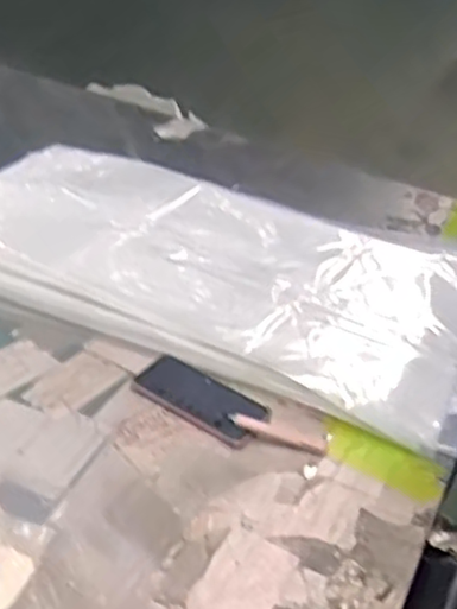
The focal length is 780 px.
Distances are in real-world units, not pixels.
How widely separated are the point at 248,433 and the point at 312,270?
38.4 cm

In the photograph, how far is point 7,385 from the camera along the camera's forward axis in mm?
927

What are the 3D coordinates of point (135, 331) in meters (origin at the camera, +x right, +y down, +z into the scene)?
(-0.125, 0.037, 1.035)

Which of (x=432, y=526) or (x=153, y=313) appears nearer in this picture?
(x=432, y=526)

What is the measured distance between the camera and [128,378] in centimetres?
96.1

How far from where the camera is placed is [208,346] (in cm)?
101.5

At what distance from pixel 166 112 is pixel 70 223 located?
2.162ft

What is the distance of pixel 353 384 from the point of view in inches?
38.67

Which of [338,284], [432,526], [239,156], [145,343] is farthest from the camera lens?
[239,156]

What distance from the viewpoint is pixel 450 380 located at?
1.057m

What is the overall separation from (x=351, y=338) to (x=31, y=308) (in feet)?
1.449

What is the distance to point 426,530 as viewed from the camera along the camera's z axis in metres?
0.837

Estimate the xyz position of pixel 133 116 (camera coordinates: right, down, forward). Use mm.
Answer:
(-197, -384, 1611)

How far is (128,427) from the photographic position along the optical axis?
901mm

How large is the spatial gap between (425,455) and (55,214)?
2.289ft

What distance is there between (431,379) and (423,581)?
31.8 centimetres

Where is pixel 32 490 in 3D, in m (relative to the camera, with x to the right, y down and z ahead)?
(-0.209, 0.199, 0.809)

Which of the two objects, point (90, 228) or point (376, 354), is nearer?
point (376, 354)

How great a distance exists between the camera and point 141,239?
1203 mm

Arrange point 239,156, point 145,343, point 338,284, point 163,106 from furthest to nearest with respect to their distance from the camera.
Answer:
point 163,106
point 239,156
point 338,284
point 145,343

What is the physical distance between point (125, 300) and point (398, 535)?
0.480 m

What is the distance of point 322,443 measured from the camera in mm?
913

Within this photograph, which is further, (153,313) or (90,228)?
(90,228)
